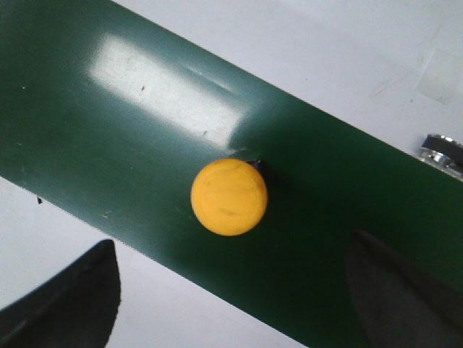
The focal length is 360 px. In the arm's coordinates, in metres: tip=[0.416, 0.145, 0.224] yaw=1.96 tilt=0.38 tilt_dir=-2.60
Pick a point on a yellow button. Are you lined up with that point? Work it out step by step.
Yellow button: at (228, 191)
Going straight down, the gripper lands at: (248, 214)
Error right in the picture: about -0.005 m
Error up in the picture: about 0.022 m
Picture right, in the arm's axes = (cos(yaw), sin(yaw)) = (cos(1.96), sin(1.96)) = (-0.379, 0.925)
Picture up, in the arm's axes = (-sin(yaw), cos(yaw)) = (-0.925, -0.379)
Move = error right * picture right + error up * picture up = -0.005 * (-0.379, 0.925) + 0.022 * (-0.925, -0.379) = (-0.018, -0.013) m
Goal = tip + move = (0.416, 0.145) + (-0.018, -0.013) = (0.398, 0.132) m
Length of the move = sqrt((-0.018)^2 + (-0.013)^2) = 0.022 m
Lined up (within 0.02 m)? 0.022 >= 0.02, so no
